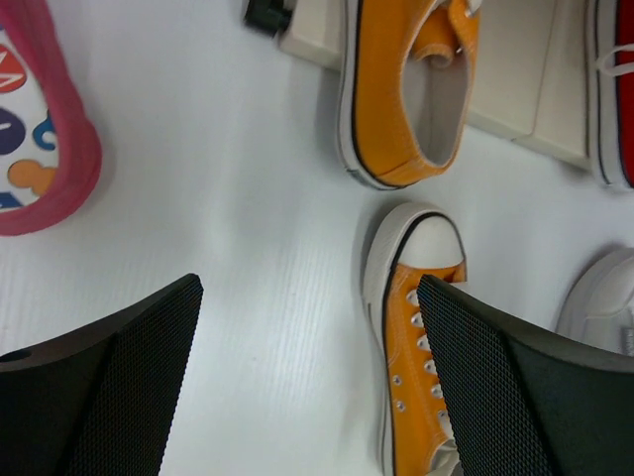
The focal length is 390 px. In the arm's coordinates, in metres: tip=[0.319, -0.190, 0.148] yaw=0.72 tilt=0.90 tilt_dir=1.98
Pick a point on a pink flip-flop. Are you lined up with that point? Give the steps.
Pink flip-flop: at (50, 174)
Spot straight below the gripper: (240, 259)
Offset right in the picture ≈ -0.106 m
Offset up in the picture ≈ 0.050 m
Picture right, in the arm's axes = (cos(yaw), sin(yaw)) = (cos(0.72), sin(0.72)) = (0.752, 0.659)
Picture up, in the arm's axes = (-sin(yaw), cos(yaw)) = (-0.659, 0.752)
Move = offset right × picture right + offset up × picture up = -0.106 × (0.752, 0.659) + 0.050 × (-0.659, 0.752) = (-0.113, -0.032) m
Target = tip + move = (0.319, -0.190) + (-0.113, -0.032) = (0.206, -0.222) m
Distance to move = √((-0.113)² + (-0.032)²) = 0.117 m
Lined up (within 0.02 m)? 0.117 ≥ 0.02, so no
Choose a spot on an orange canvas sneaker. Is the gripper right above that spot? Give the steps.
Orange canvas sneaker: at (379, 148)
Spot straight below the gripper: (240, 259)
Offset right in the picture ≈ 0.064 m
Offset up in the picture ≈ 0.069 m
Picture right, in the arm's axes = (cos(yaw), sin(yaw)) = (cos(0.72), sin(0.72)) = (0.752, 0.659)
Picture up, in the arm's axes = (-sin(yaw), cos(yaw)) = (-0.659, 0.752)
Move = offset right × picture right + offset up × picture up = 0.064 × (0.752, 0.659) + 0.069 × (-0.659, 0.752) = (0.003, 0.094) m
Target = tip + move = (0.319, -0.190) + (0.003, 0.094) = (0.322, -0.096) m
Distance to move = √(0.003² + 0.094²) = 0.094 m
Lined up (within 0.02 m)? 0.094 ≥ 0.02, so no
